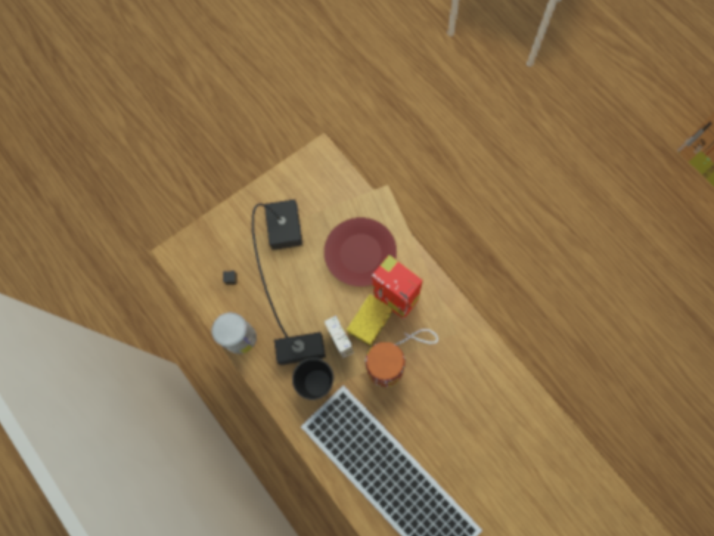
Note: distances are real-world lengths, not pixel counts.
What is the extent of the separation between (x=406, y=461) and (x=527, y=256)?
1.248 metres

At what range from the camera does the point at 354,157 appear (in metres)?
2.391

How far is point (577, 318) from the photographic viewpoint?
6.985 feet

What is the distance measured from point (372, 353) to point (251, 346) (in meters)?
0.303

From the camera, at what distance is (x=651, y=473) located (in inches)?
76.28

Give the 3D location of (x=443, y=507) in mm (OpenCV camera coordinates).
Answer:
(186, 517, 1183)

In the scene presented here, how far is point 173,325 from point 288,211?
41.06 inches

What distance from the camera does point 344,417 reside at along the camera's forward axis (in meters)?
1.254

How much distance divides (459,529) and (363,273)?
2.012ft

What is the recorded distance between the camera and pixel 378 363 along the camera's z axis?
1.174m

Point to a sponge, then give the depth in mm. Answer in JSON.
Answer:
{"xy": [369, 321], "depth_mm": 1297}

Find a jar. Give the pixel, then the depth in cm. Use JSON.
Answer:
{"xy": [385, 363], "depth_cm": 117.3}

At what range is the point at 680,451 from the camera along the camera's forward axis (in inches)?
76.96

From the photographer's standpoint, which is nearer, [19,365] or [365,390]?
[19,365]

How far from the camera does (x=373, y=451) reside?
1225 mm

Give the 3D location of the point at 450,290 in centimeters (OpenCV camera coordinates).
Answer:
(22.7, 5.3, 134.7)

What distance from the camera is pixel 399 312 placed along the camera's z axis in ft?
4.266

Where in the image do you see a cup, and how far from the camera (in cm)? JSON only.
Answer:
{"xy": [313, 378], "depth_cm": 129.5}

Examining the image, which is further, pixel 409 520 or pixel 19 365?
pixel 409 520

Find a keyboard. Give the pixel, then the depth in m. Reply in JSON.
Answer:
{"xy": [391, 480], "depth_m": 1.204}

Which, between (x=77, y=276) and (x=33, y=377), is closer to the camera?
(x=33, y=377)
